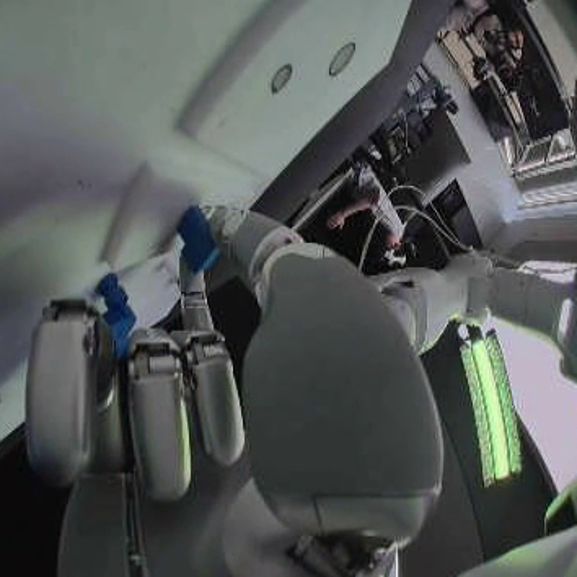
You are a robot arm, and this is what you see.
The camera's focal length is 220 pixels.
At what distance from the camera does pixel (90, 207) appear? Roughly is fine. 2 inches
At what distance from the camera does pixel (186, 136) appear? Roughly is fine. 3 inches
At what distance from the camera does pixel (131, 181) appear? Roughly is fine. 3 inches
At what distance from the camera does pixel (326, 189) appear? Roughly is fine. 57 inches
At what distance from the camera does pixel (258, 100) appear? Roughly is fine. 3 inches
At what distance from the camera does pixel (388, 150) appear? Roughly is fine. 23 inches
